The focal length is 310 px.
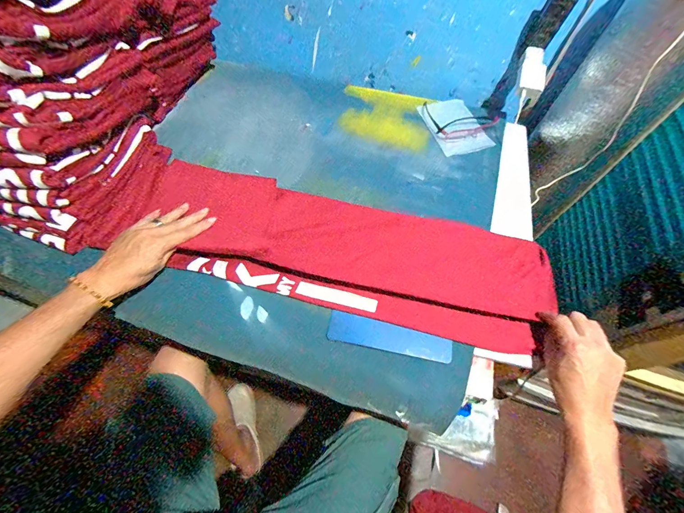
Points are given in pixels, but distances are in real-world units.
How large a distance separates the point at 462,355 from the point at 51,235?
68.3cm

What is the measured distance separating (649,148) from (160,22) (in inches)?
38.64

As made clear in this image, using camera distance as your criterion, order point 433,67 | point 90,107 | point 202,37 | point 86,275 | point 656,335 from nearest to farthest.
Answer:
1. point 86,275
2. point 90,107
3. point 656,335
4. point 202,37
5. point 433,67

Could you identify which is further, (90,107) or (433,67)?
(433,67)

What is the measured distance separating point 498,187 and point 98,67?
71.3 centimetres

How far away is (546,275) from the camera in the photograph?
0.530 meters

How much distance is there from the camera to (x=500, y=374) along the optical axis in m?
0.923

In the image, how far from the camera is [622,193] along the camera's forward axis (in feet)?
2.287

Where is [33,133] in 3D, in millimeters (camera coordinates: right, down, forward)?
(-412, -164, 419)

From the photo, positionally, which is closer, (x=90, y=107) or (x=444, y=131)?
(x=90, y=107)

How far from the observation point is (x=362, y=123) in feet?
2.331

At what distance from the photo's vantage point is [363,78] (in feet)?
2.675

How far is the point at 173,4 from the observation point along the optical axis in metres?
0.573

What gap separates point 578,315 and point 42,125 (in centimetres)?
77.9

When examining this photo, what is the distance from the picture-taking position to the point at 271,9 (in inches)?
27.82

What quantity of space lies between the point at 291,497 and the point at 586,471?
0.443 m

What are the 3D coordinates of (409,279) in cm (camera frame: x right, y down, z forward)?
(11.5, 3.9, 53.9)

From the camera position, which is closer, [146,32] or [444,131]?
[146,32]

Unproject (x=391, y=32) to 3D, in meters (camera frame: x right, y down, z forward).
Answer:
(0.114, -0.515, 0.722)

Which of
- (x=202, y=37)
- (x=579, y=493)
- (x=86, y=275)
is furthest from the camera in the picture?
(x=202, y=37)

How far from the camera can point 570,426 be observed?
389mm

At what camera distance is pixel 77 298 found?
0.411 metres

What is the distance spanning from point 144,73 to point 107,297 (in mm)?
394
